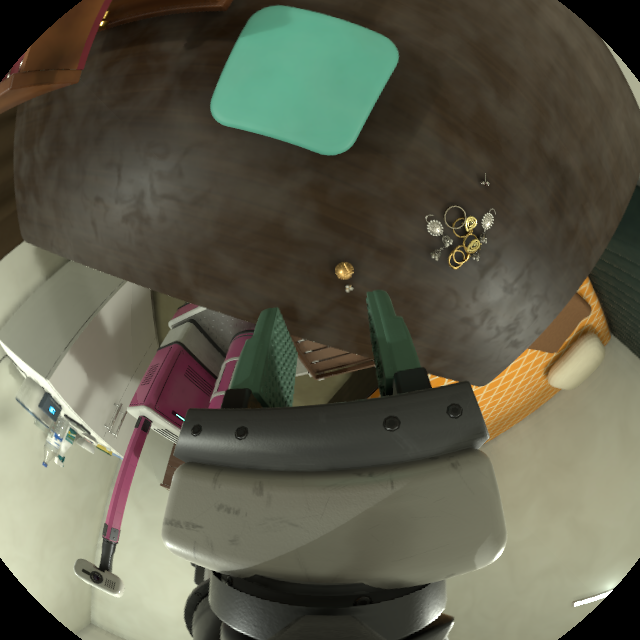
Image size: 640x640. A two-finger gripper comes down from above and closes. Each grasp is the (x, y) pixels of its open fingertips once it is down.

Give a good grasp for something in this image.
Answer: [[336, 293], [353, 244]]

